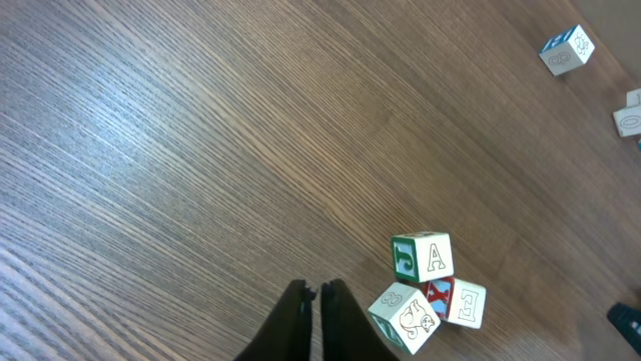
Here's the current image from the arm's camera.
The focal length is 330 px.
1. Relative to my fingertips, how far to the side is the lettered cube seen at (x=422, y=249)?
right by 0.069 meters
2. How much more must the gripper move forward for its fingers to be level with the lettered cube seen at (x=422, y=249)?
about 0.107 meters
